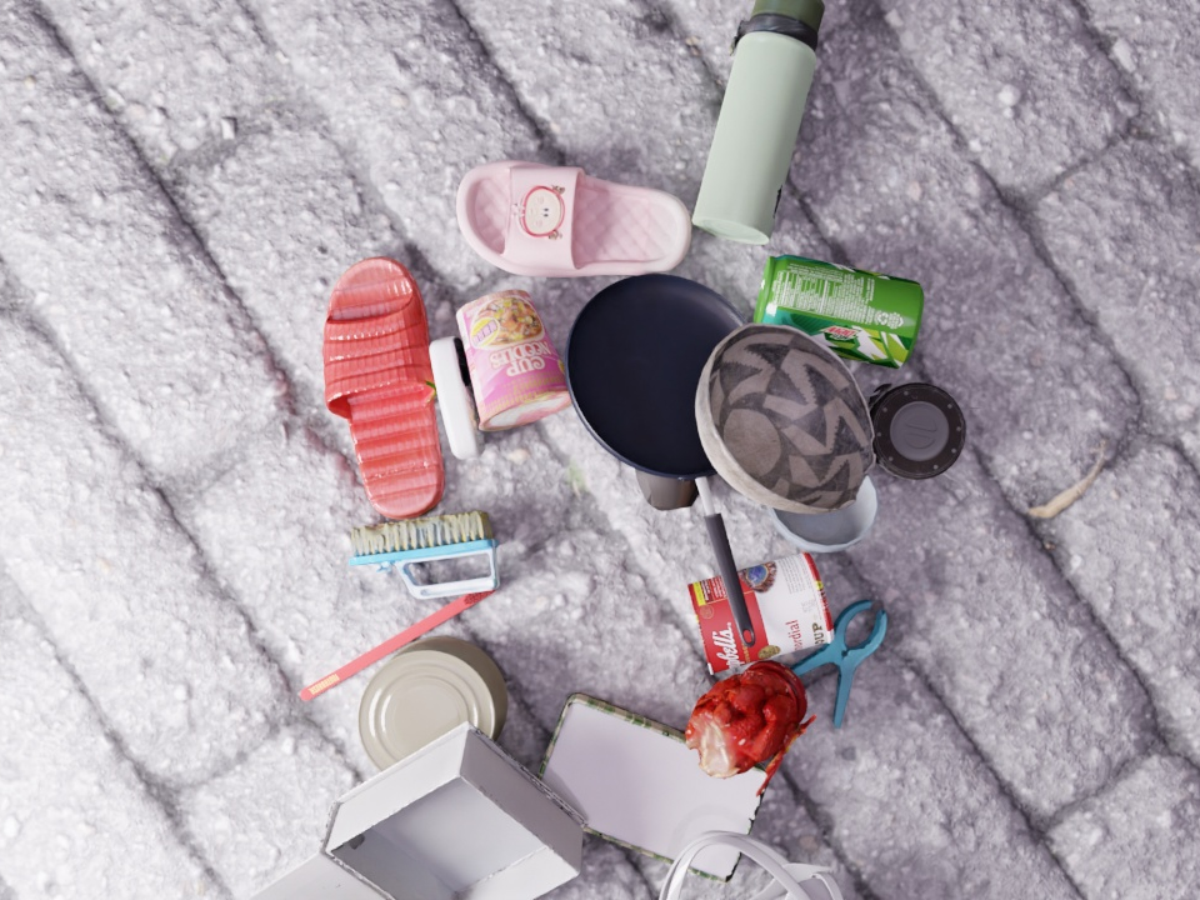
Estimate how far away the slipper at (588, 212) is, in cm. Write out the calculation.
Edge pixels: (456, 210), (690, 238)
Real size across the view ≈ 22.1 cm
Apparent size = sqrt((690 - 456)^2 + (238 - 210)^2) = 236 px
Focal length ≈ 1150 px
Distance from the camera = focal length * real size / apparent size = 1150 * 22.1 / 236 = 107.7 cm
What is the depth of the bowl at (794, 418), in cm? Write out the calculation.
Edge pixels: (783, 325), (783, 511)
Real size across the view ≈ 16.3 cm
Apparent size = 511 - 325 = 186 px
Distance from the camera = focal length * real size / apparent size = 1150 * 16.3 / 186 = 100.8 cm
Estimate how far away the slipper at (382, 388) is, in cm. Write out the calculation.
Edge pixels: (366, 259), (395, 520)
Real size across the view ≈ 24.4 cm
Apparent size = sqrt((395 - 366)^2 + (520 - 259)^2) = 263 px
Distance from the camera = focal length * real size / apparent size = 1150 * 24.4 / 263 = 106.7 cm
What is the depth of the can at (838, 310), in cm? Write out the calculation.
Edge pixels: (758, 293), (920, 327)
Real size across the view ≈ 15.3 cm
Apparent size = sqrt((920 - 758)^2 + (327 - 293)^2) = 166 px
Distance from the camera = focal length * real size / apparent size = 1150 * 15.3 / 166 = 106.0 cm
